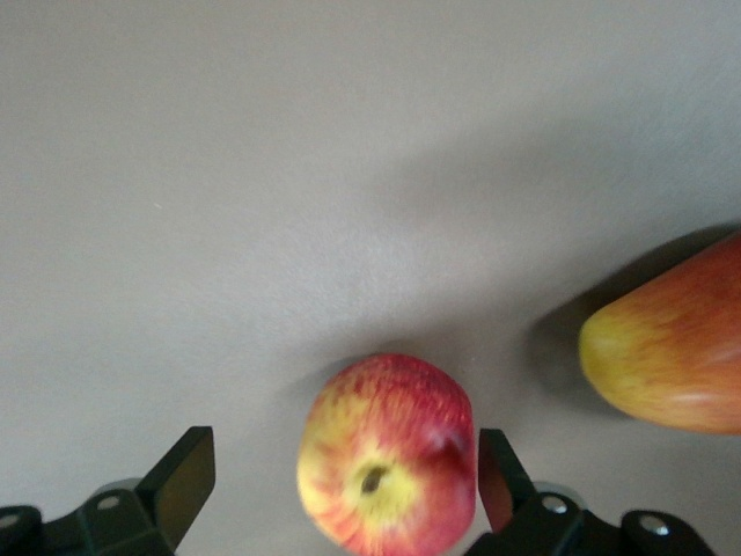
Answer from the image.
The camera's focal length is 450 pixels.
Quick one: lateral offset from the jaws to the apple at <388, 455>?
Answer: Right by 1.5 cm.
